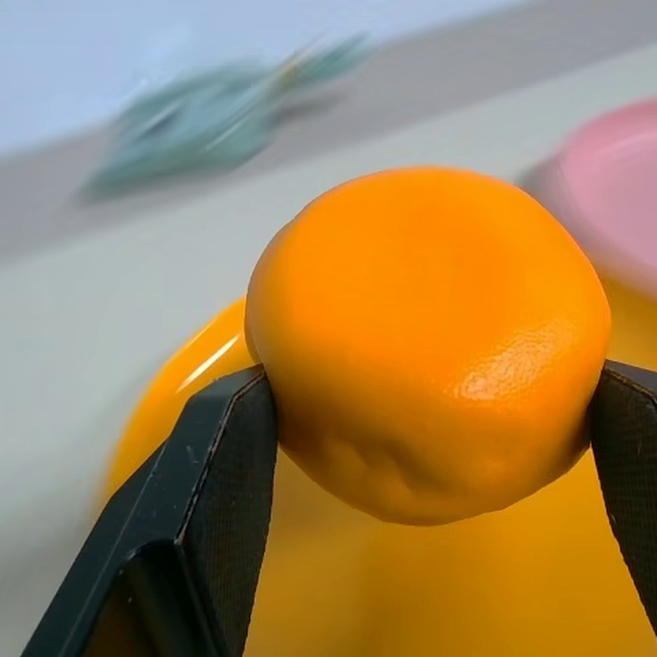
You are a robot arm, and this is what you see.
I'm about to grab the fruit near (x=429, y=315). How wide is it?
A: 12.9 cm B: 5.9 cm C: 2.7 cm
B: 5.9 cm
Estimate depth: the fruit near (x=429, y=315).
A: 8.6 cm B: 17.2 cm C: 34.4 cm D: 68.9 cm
A: 8.6 cm
